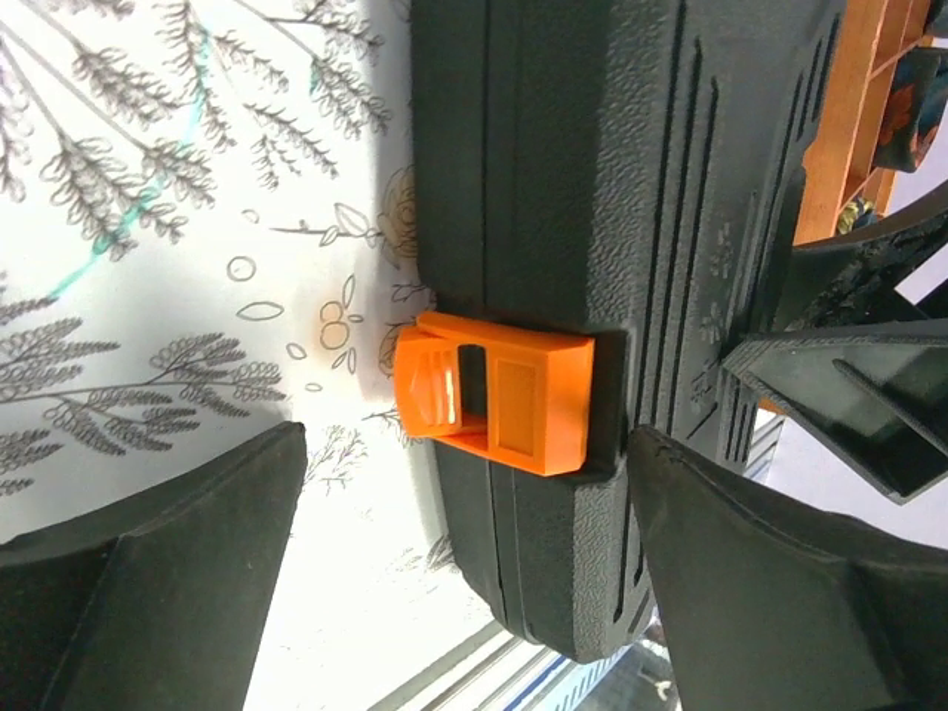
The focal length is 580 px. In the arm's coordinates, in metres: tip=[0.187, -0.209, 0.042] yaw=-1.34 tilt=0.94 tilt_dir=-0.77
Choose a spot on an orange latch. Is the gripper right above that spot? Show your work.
Orange latch: pixel (535, 428)
Going straight down, the gripper lands at: (437, 423)
Offset right in the image ~ 0.005 m
Offset up in the image ~ 0.006 m
Image right, in the arm's axes = (cos(yaw), sin(yaw)) = (cos(-1.34), sin(-1.34)) = (0.229, -0.973)
Image up, in the arm's axes = (-sin(yaw), cos(yaw)) = (0.973, 0.229)
Move = offset right * image right + offset up * image up = 0.005 * (0.229, -0.973) + 0.006 * (0.973, 0.229) = (0.007, -0.003) m
New position = tip + move = (0.187, -0.209) + (0.007, -0.003) = (0.194, -0.212) m
Length of the move = sqrt(0.007**2 + (-0.003)**2) = 0.008 m
Lined up (within 0.02 m)? 0.008 < 0.02, so yes
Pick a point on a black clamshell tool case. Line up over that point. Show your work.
Black clamshell tool case: pixel (611, 147)
Going straight down, the gripper lands at: (437, 423)
Offset right in the image ~ 0.012 m
Offset up in the image ~ 0.070 m
Image right, in the arm's axes = (cos(yaw), sin(yaw)) = (cos(-1.34), sin(-1.34)) = (0.229, -0.973)
Image up, in the arm's axes = (-sin(yaw), cos(yaw)) = (0.973, 0.229)
Move = offset right * image right + offset up * image up = 0.012 * (0.229, -0.973) + 0.070 * (0.973, 0.229) = (0.071, 0.004) m
New position = tip + move = (0.187, -0.209) + (0.071, 0.004) = (0.258, -0.205) m
Length of the move = sqrt(0.071**2 + 0.004**2) = 0.071 m
Lined up already (within 0.02 m)? 0.071 >= 0.02, so no
